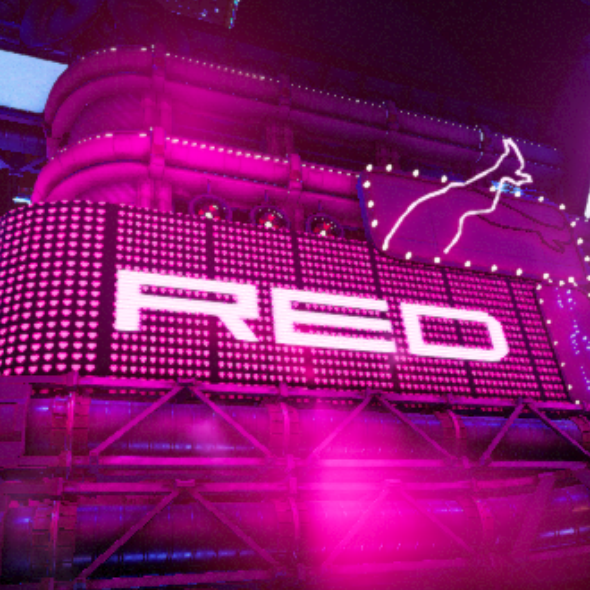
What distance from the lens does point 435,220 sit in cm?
2258

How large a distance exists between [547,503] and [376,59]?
54.9m

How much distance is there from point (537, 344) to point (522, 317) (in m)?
1.16

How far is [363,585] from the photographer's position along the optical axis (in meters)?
14.0

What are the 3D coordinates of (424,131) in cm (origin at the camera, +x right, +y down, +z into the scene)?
(602, -722, 2762)

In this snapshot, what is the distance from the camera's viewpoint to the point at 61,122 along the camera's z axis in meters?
25.1

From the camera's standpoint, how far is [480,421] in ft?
53.1

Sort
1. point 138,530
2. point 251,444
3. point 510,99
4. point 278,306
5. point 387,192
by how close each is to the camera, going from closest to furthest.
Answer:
point 138,530 → point 251,444 → point 278,306 → point 387,192 → point 510,99

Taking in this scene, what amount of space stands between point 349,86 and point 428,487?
1172 inches

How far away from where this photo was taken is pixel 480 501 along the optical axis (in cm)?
1423

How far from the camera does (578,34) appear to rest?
134 ft

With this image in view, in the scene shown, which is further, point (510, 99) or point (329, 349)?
point (510, 99)

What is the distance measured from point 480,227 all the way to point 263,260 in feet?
31.4

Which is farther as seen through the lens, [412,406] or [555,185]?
[555,185]

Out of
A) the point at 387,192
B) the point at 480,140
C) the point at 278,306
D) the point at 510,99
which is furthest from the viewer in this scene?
the point at 510,99

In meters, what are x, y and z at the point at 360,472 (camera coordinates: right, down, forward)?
(1.80, 4.89, 14.93)

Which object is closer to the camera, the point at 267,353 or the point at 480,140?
the point at 267,353

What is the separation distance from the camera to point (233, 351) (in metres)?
16.5

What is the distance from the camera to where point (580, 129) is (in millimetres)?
29215

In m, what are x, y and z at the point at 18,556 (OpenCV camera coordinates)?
(-5.35, 5.11, 10.60)

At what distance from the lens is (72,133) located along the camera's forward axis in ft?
81.5

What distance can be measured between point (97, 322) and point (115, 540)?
255 inches

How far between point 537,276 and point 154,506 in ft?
56.5
